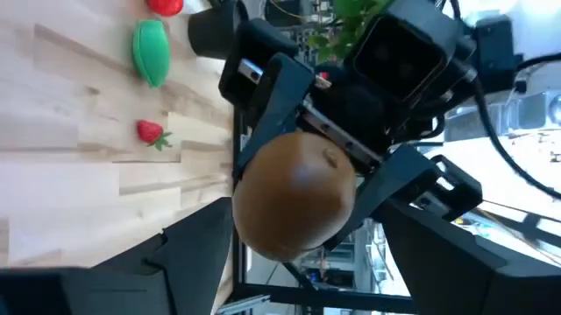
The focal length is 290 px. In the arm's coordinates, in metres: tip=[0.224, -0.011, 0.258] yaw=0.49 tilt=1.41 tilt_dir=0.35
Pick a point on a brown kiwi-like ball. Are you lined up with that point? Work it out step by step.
Brown kiwi-like ball: at (293, 199)
Spot straight below the gripper: (309, 210)
Offset right in the image ≈ 0.002 m
Offset up in the image ≈ 0.004 m
Image right, in the arm's axes = (cos(yaw), sin(yaw)) = (cos(0.49), sin(0.49)) = (0.882, 0.471)
Image up, in the arm's axes = (-sin(yaw), cos(yaw)) = (-0.471, 0.882)
Move = offset right × image right + offset up × image up = 0.002 × (0.882, 0.471) + 0.004 × (-0.471, 0.882) = (0.000, 0.004) m
Goal = tip + move = (0.224, -0.011) + (0.000, 0.004) = (0.224, -0.007) m
Length of the move = √(0.000² + 0.004²) = 0.004 m
Lined up (within 0.02 m)? 0.004 < 0.02, so yes
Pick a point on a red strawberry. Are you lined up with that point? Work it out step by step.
Red strawberry: at (151, 132)
Spot straight below the gripper: (309, 210)
Offset right in the image ≈ 0.252 m, ignoring height (the point only appears left of the landing spot because of the viewpoint)
Offset up in the image ≈ -0.082 m, ignoring height (the point only appears above the landing spot because of the viewpoint)
Image right, in the arm's axes = (cos(yaw), sin(yaw)) = (cos(0.49), sin(0.49)) = (0.882, 0.471)
Image up, in the arm's axes = (-sin(yaw), cos(yaw)) = (-0.471, 0.882)
Move = offset right × image right + offset up × image up = 0.252 × (0.882, 0.471) + (-0.082) × (-0.471, 0.882) = (0.261, 0.046) m
Goal = tip + move = (0.224, -0.011) + (0.261, 0.046) = (0.485, 0.035) m
Length of the move = √(0.261² + 0.046²) = 0.265 m
Lined up (within 0.02 m)? 0.265 ≥ 0.02, so no
